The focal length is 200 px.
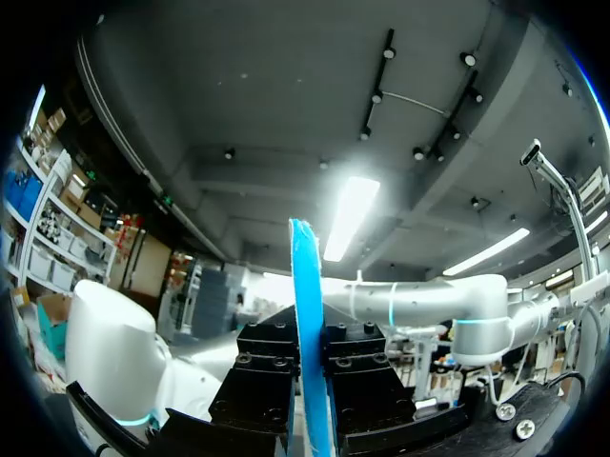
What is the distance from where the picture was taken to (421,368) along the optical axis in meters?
1.45

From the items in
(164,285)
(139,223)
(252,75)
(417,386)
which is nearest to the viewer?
(417,386)

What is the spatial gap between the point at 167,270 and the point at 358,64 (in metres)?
5.39

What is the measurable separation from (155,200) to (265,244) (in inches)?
110.89

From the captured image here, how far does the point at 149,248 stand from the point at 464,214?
625.0cm

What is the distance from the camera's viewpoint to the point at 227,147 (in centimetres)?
259.8

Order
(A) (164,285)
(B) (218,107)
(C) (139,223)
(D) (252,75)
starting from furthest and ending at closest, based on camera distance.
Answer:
(A) (164,285), (C) (139,223), (B) (218,107), (D) (252,75)

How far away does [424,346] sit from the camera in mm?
1522

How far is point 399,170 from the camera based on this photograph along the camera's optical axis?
2.42 metres

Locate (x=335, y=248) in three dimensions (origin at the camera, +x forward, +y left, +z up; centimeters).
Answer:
(334.6, -40.9, -22.4)

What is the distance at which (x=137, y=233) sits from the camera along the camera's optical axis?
121.10 inches

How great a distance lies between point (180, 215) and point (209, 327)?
2.58 metres

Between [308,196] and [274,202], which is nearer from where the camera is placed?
[308,196]

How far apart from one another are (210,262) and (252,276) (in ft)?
3.83

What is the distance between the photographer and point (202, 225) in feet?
11.86

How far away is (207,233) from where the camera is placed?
391.0cm

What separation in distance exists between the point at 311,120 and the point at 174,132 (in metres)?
2.06

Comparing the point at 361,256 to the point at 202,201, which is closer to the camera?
the point at 202,201

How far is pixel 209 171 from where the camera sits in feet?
9.64

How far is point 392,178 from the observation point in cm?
256.9

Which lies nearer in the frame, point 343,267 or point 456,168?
point 456,168

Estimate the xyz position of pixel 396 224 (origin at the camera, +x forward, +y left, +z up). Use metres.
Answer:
(2.975, -1.360, 0.164)

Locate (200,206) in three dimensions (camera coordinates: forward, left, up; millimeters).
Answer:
(3288, 2013, 523)
